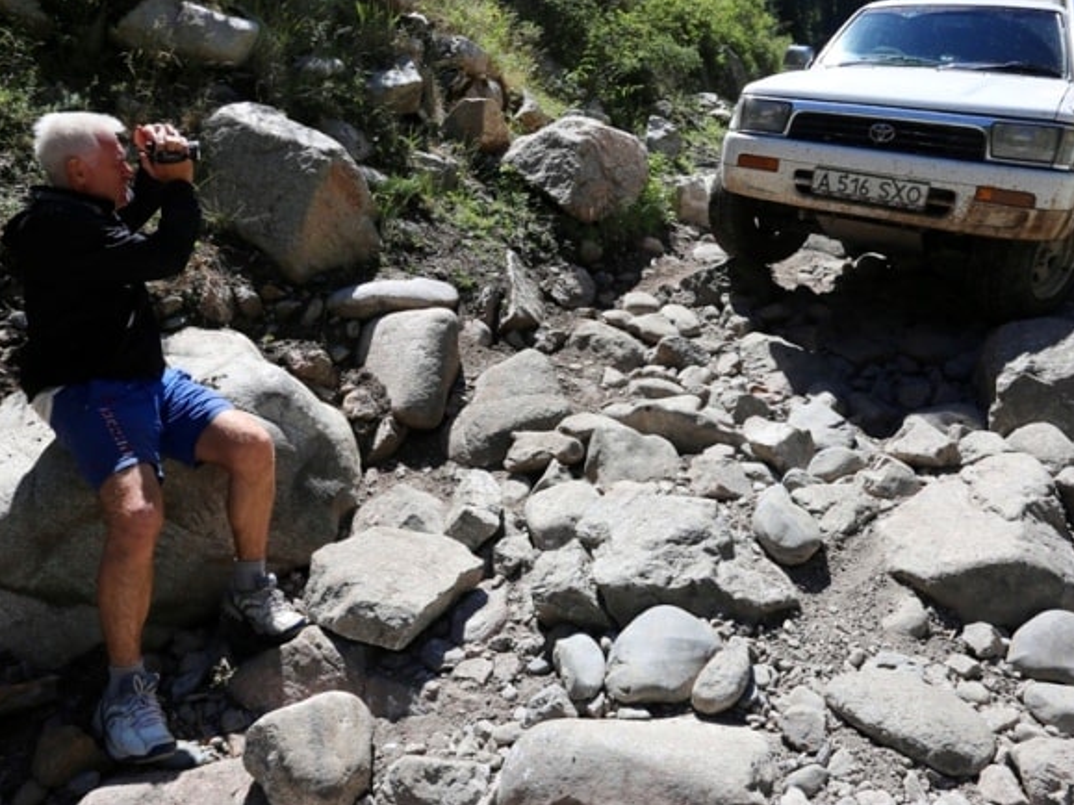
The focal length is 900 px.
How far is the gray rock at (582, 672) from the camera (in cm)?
301.2
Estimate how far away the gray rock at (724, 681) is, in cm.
285.2
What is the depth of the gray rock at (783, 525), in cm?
352.9
